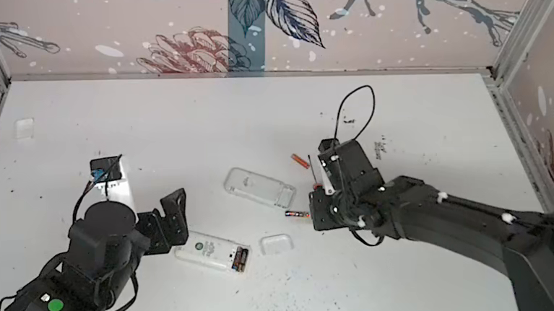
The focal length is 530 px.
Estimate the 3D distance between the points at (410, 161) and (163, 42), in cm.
60.3
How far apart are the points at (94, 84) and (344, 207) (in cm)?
69.6
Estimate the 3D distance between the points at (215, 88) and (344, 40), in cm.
32.5
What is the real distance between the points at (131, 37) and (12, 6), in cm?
26.3
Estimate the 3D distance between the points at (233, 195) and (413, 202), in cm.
43.7
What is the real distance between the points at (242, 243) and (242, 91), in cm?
43.8
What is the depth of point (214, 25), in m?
1.193
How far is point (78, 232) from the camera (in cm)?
55.9
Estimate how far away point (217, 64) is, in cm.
126.1
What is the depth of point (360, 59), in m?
1.254
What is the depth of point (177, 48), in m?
1.233
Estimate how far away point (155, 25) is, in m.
1.175
